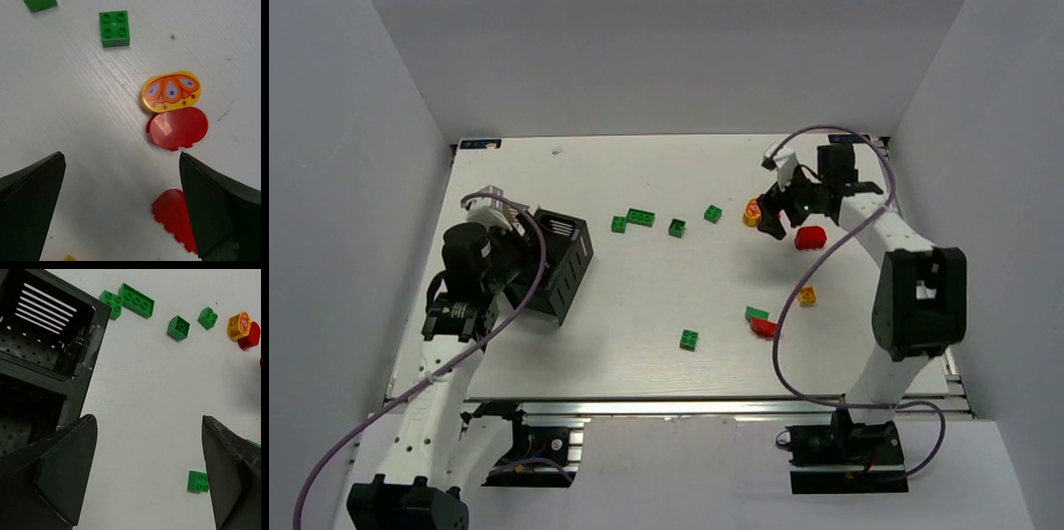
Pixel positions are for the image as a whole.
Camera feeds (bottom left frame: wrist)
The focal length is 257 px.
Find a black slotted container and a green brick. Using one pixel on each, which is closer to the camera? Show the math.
Black slotted container: at (32, 317), depth ≈ 28.3 cm
Green brick: at (197, 482), depth ≈ 42.8 cm
Compare the depths: 28.3 < 42.8
Closer: black slotted container
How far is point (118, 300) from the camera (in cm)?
39.8
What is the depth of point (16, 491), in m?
0.067
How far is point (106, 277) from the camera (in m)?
0.415
